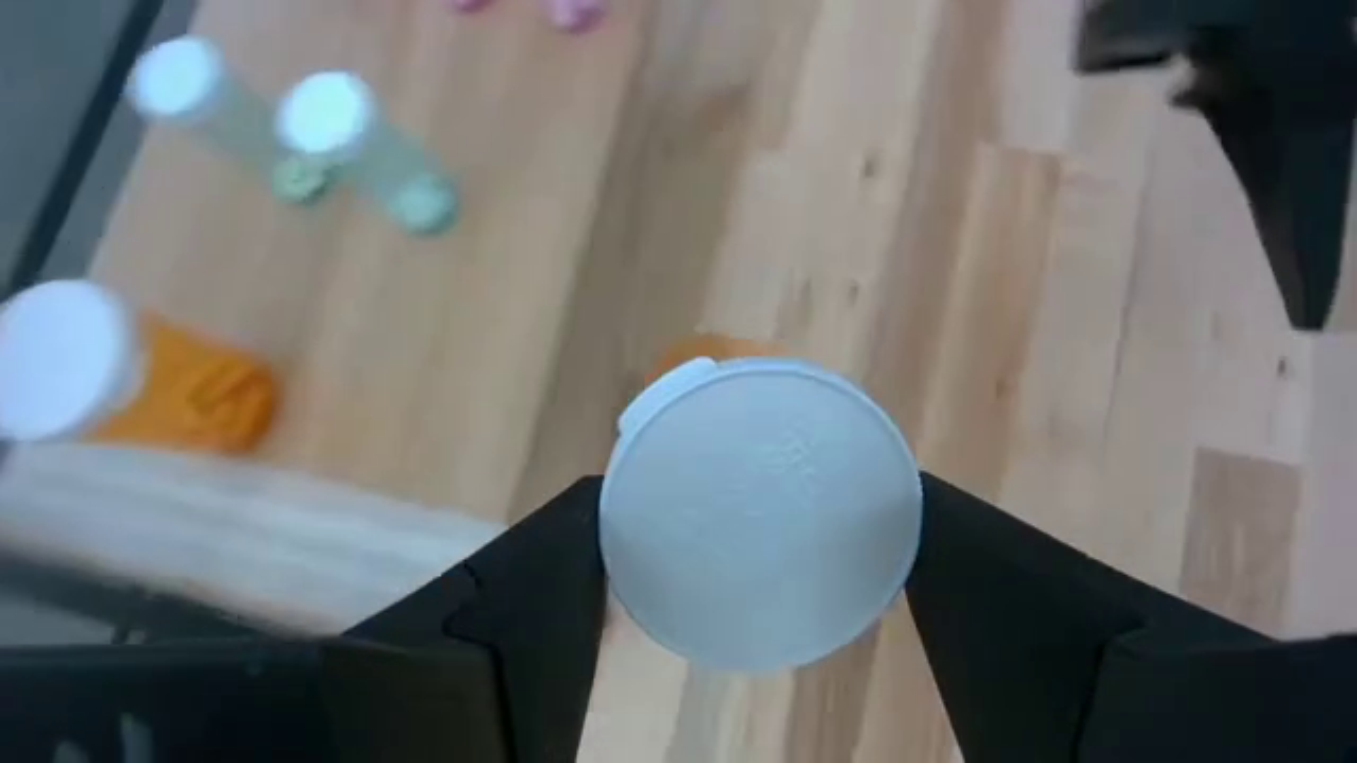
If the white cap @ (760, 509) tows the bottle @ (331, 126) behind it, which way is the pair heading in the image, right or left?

Right.

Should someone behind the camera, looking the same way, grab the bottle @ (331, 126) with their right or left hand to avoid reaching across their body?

Left.

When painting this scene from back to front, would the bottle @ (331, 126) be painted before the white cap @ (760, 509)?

Yes.

